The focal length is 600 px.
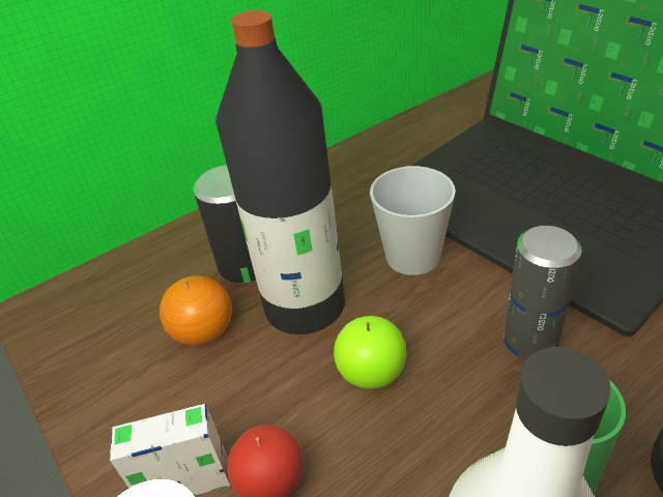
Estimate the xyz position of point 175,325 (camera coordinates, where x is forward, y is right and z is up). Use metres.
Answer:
(0.591, -0.150, -0.074)

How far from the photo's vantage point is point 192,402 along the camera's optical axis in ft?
1.894

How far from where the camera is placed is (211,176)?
639 millimetres

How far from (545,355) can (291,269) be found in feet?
1.213

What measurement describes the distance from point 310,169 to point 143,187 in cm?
59.5

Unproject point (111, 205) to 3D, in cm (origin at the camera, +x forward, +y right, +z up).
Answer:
(100.2, -35.6, 7.0)

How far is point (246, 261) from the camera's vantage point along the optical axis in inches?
26.14

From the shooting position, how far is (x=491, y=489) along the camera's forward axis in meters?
0.252

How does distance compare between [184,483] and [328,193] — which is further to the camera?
[328,193]

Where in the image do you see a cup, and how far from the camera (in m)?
(412, 233), 0.619 m

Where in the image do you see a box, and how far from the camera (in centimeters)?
(172, 450), 46.0 centimeters

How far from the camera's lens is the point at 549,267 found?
1.578ft

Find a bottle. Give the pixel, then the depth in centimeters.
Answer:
(281, 180), 49.7 centimeters

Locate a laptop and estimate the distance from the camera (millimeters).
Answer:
(623, 138), 740 millimeters

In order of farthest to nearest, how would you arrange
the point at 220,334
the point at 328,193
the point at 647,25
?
1. the point at 647,25
2. the point at 220,334
3. the point at 328,193

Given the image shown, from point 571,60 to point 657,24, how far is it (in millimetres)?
112

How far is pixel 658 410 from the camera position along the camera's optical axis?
1.694 ft

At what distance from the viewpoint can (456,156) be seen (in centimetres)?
81.8

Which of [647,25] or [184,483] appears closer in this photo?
[184,483]

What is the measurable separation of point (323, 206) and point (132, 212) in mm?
591

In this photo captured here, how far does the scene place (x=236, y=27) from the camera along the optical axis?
1.461 feet
